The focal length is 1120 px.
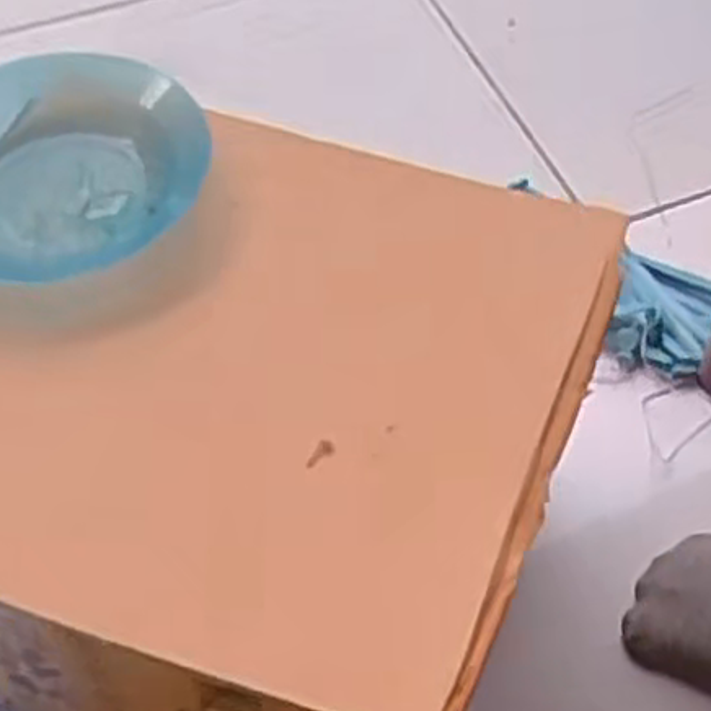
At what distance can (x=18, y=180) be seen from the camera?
0.482 m

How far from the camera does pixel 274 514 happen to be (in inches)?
18.34

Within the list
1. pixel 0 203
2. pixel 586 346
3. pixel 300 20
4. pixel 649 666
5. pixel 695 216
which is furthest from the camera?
pixel 300 20

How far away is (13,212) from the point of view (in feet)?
1.560

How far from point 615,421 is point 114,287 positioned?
34.9 centimetres

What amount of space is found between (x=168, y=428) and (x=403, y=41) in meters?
0.704

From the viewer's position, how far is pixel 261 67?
1061mm

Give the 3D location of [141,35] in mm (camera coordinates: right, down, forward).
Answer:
(-190, -285, 998)

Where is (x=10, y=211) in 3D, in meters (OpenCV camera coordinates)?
(-0.144, -0.061, 0.476)

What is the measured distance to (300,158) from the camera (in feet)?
1.558

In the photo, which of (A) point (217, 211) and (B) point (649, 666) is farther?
(B) point (649, 666)

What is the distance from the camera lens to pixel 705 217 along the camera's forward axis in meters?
0.768

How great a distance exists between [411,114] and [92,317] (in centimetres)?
76.6

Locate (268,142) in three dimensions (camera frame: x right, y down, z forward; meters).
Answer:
(-0.037, -0.091, 0.479)

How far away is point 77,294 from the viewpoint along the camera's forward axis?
45.4 centimetres

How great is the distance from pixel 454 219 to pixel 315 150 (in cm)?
6.9

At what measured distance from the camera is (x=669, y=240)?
0.757 meters

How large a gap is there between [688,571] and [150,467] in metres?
0.313

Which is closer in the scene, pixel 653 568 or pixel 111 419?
pixel 111 419

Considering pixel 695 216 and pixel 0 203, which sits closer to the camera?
pixel 0 203

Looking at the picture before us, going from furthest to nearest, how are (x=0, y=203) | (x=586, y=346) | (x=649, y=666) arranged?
1. (x=649, y=666)
2. (x=0, y=203)
3. (x=586, y=346)

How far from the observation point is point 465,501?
1.545 feet
